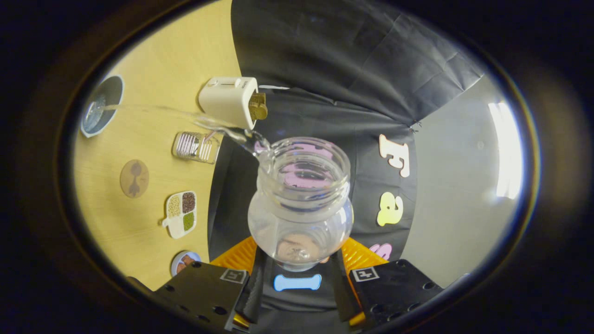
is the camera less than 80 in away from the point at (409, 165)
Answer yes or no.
Yes.
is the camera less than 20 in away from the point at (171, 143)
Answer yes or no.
Yes.
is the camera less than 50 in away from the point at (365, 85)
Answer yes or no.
Yes.
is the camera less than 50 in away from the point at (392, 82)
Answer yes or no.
Yes.
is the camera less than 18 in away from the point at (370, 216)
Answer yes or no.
No.
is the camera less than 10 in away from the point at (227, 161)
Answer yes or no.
No.
